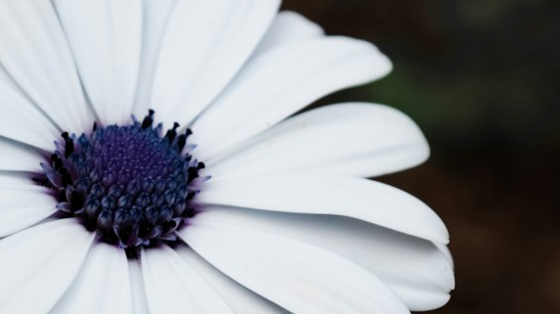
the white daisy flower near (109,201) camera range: 196 mm.
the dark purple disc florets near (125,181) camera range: 195 mm.
